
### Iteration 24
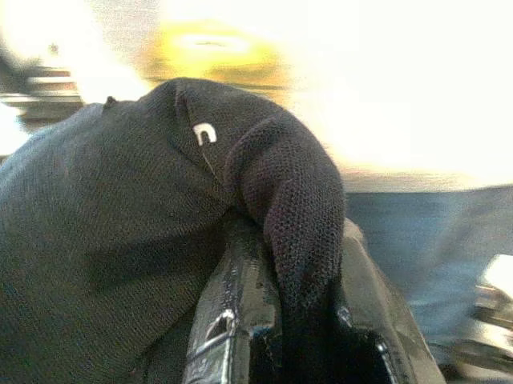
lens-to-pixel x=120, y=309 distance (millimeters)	83

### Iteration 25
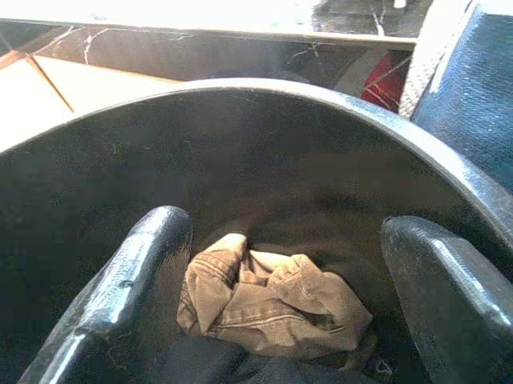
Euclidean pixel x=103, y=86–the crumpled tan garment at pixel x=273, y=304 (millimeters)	769
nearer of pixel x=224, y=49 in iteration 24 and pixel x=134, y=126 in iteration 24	pixel x=134, y=126 in iteration 24
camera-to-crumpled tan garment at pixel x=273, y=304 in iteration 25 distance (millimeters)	230
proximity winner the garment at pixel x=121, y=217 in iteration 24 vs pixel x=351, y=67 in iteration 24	garment at pixel x=121, y=217 in iteration 24
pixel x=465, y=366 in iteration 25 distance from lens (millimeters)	64
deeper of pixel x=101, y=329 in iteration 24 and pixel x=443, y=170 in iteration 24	pixel x=443, y=170 in iteration 24
